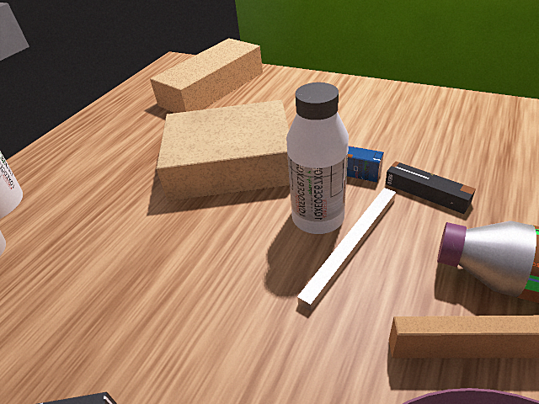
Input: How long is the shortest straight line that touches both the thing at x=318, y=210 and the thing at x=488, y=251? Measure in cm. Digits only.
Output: 7.9
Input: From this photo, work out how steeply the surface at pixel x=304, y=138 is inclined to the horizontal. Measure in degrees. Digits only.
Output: 66
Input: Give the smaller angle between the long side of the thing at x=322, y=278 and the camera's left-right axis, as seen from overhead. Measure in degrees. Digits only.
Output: 53
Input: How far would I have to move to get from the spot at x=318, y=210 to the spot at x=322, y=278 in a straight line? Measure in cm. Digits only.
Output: 5.6
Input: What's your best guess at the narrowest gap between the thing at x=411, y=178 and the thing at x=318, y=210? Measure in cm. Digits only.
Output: 5.2
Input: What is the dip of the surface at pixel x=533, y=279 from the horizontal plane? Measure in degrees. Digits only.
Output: 66
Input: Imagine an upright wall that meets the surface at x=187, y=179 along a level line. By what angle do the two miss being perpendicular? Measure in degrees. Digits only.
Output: 90
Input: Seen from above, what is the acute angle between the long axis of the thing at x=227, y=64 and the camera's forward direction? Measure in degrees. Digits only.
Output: 44
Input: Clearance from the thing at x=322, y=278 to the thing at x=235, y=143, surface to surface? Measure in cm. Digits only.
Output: 7.7
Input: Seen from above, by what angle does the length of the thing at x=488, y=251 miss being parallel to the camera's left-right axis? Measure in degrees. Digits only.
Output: 23
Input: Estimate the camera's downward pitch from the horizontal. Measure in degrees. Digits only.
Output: 42
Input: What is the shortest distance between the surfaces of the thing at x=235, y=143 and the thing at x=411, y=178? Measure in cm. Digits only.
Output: 8.4
